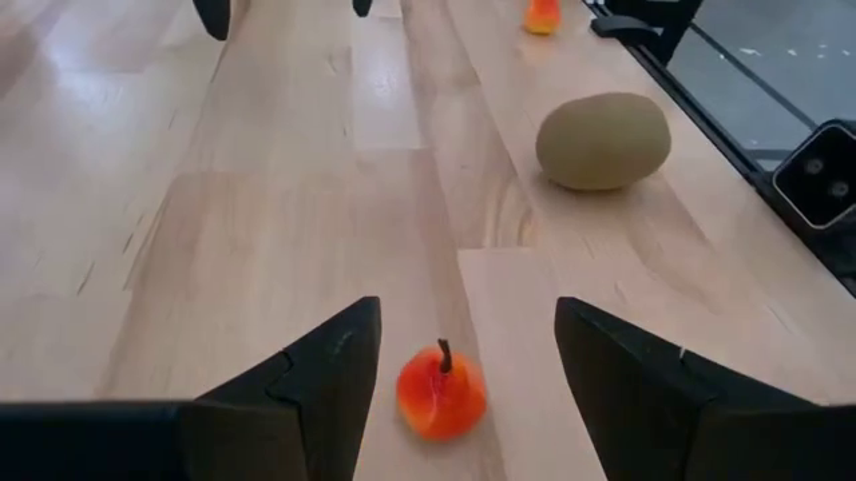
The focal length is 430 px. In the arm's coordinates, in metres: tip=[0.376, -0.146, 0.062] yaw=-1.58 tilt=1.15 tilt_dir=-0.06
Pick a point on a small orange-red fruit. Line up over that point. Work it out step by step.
Small orange-red fruit: at (442, 392)
Spot straight below the gripper: (447, 403)
Gap right in the image ≈ -0.001 m
Gap up in the image ≈ 0.003 m
Image right, in the arm's axes = (cos(yaw), sin(yaw)) = (cos(-1.58), sin(-1.58)) = (-0.009, -1.000)
Image up, in the arm's axes = (-sin(yaw), cos(yaw)) = (1.000, -0.009)
Move = gap right * image right + gap up * image up = -0.001 * (-0.009, -1.000) + 0.003 * (1.000, -0.009) = (0.003, 0.001) m
Goal = tip + move = (0.376, -0.146) + (0.003, 0.001) = (0.379, -0.145) m
Distance to move = sqrt(0.003^2 + 0.001^2) = 0.003 m
Lined up before the move (within 0.02 m)? 0.003 < 0.02, so yes
